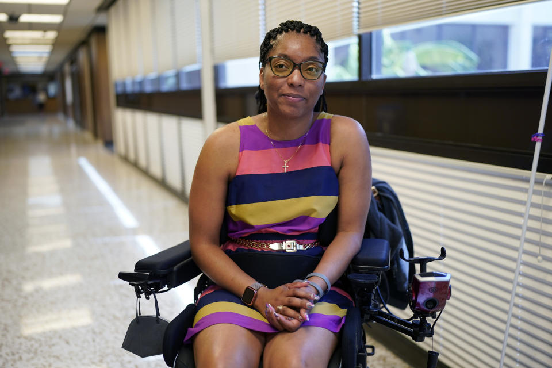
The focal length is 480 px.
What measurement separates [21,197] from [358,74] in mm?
5263

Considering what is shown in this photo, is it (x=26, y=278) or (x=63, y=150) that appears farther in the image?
(x=63, y=150)

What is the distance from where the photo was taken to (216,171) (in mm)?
1530

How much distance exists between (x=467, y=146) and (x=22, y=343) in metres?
2.38

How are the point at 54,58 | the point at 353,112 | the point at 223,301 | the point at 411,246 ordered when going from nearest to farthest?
1. the point at 223,301
2. the point at 411,246
3. the point at 353,112
4. the point at 54,58

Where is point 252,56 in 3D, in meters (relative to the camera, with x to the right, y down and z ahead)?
(-0.18, -0.97, 3.61)

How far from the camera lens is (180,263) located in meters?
1.51

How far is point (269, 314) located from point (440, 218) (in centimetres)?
104

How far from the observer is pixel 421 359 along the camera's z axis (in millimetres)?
2205

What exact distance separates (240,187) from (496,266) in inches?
39.7

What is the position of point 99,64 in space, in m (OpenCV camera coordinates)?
(-4.57, -3.10, 12.31)

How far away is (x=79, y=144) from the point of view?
12.9m

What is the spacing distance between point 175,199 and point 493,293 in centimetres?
446

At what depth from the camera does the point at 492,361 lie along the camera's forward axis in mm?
1813

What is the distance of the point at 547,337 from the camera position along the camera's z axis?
157cm

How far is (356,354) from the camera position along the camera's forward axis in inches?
48.1

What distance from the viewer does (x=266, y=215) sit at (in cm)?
152

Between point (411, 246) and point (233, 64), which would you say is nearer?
point (411, 246)

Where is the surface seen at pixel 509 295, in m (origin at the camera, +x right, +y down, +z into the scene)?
(0.84, 0.40, 1.72)

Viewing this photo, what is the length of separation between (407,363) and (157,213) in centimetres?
350

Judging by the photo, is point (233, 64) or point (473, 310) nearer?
point (473, 310)

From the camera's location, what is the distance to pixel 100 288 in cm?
319

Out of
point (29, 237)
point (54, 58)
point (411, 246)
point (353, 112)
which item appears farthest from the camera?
point (54, 58)
